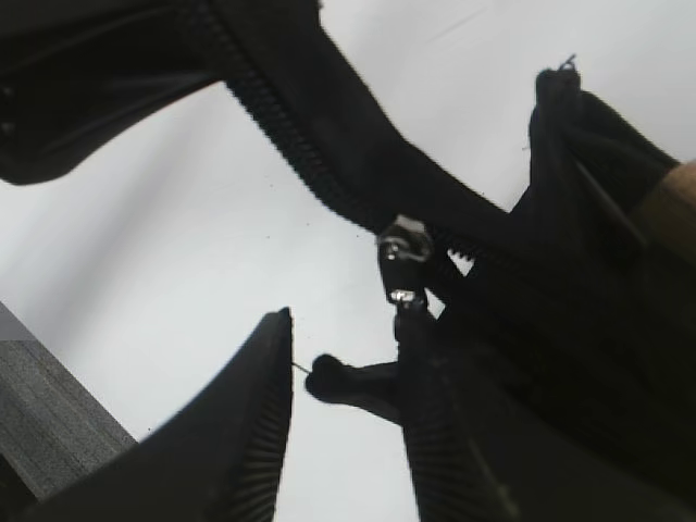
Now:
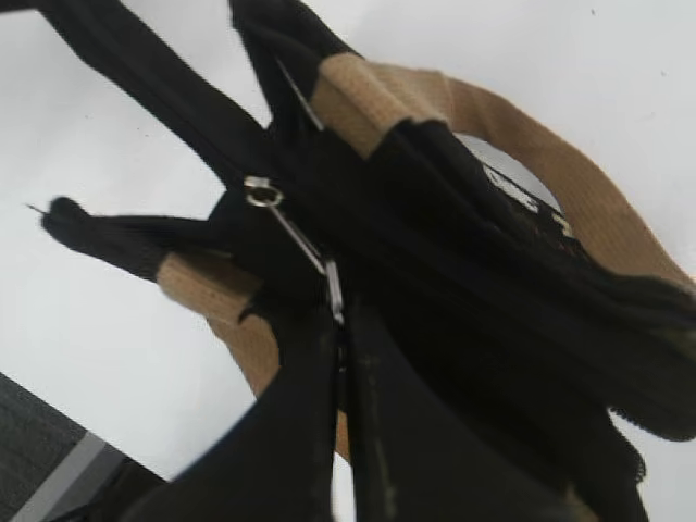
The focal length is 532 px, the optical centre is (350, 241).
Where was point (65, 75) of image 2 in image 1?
[297, 190]
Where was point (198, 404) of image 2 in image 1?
out of view
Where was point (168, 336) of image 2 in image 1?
[390, 467]
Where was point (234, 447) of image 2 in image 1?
on the gripper
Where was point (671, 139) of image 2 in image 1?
out of view
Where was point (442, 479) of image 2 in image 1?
on the gripper
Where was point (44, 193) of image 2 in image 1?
[274, 304]
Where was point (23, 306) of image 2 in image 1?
hidden
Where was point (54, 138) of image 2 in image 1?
[285, 251]
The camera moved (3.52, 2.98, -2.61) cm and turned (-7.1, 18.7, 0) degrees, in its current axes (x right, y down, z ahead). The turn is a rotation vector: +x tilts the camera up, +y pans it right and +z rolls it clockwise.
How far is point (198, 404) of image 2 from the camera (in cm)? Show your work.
Match in image 1: out of view, so can't triangulate
Depth ≈ 32.9 cm
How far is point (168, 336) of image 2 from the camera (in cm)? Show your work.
Match in image 1: (390, 467)
Lens distortion: small
Corrected for the turn = (390, 467) rotated by (7.1, -18.7, 0) degrees = (215, 397)
Shift in y = 397 − 336 = 61 px
Pixels from centre = 397 − 241 = 156 px
Depth = (focal length × move down − pixels from centre × move ahead) / shift = (532 × 2.98 − 156 × (-2.61)) / 61 = (1585.36 − (-407.16)) / 61 = 1992.52 / 61 = 32.7 cm
